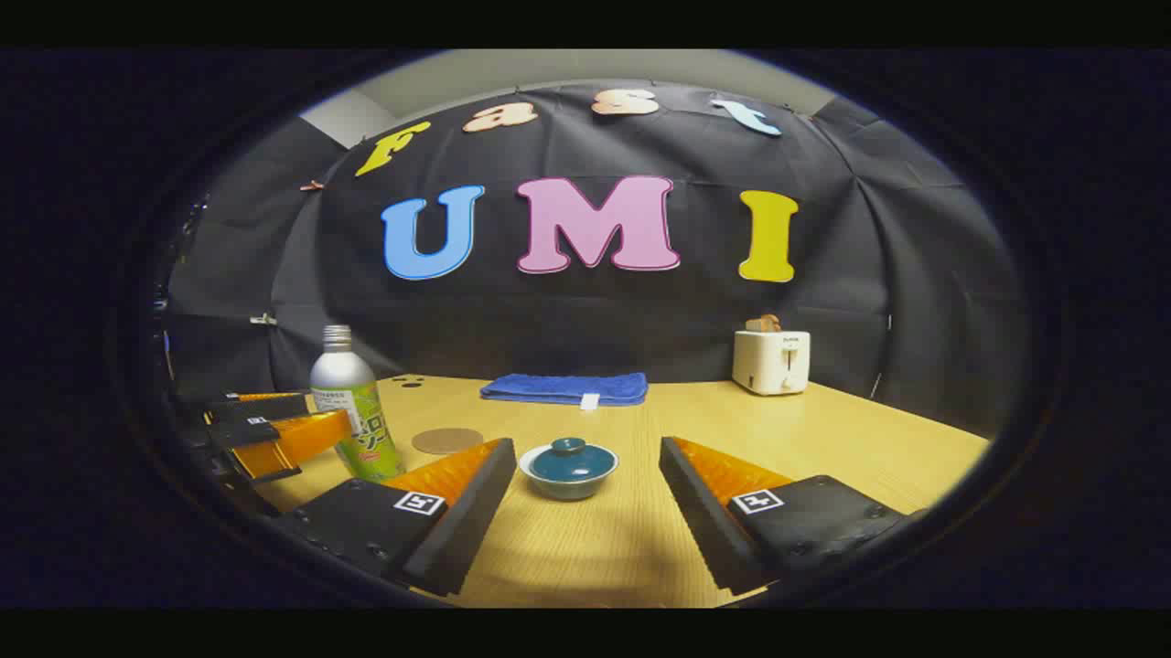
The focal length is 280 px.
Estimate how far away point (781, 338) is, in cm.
42.9
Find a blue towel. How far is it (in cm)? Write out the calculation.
Location: (619, 389)
Endpoints: (481, 391), (647, 388)
Size in pixels = √((647 − 481)² + (391 − 388)²) = 166 px
True size ≈ 34.2 cm
Depth = focal length × true size / size in pixels = 280 × 34.2 / 166 = 57.7 cm
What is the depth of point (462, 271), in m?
0.597
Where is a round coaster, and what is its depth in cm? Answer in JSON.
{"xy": [441, 441], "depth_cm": 30.6}
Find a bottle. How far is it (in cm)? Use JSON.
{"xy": [376, 462], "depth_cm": 15.9}
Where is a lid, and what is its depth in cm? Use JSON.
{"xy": [574, 462], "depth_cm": 20.8}
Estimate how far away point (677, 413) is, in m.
0.445
